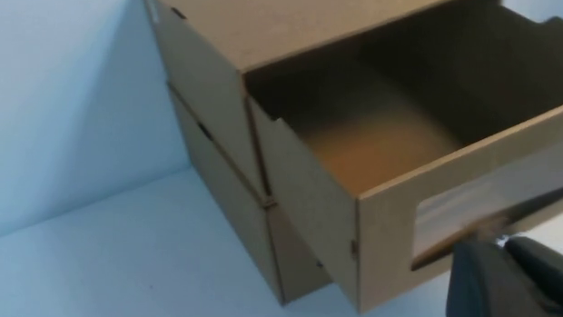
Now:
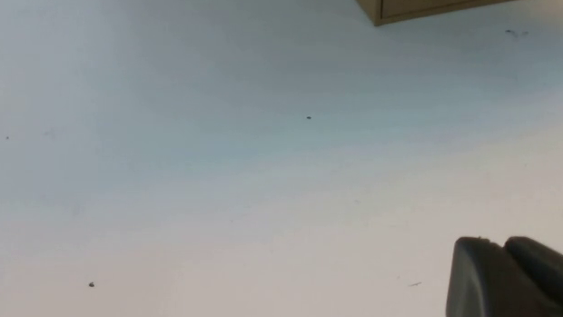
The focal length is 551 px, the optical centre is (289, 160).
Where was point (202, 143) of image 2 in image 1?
out of view
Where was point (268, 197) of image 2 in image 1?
out of view
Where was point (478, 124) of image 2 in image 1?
out of view
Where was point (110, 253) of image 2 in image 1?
out of view
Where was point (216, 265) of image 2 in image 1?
out of view
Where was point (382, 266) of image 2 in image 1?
out of view
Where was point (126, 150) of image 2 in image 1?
out of view
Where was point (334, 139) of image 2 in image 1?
out of view
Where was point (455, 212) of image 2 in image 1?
out of view
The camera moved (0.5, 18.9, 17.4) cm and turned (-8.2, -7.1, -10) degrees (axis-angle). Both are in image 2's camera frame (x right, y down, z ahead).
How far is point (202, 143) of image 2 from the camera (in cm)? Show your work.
In image 1: out of view, so can't triangulate
Depth ≈ 30.3 cm
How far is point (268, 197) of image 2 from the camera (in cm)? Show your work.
In image 1: out of view, so can't triangulate
Depth ≈ 27.1 cm
